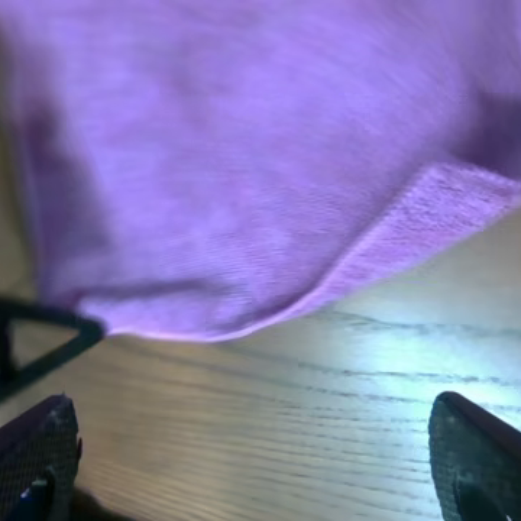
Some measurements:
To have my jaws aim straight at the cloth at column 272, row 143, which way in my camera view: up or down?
Up
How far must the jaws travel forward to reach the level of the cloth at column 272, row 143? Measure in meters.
Roughly 0.146 m
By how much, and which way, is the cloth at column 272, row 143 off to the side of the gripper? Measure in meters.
0.011 m right
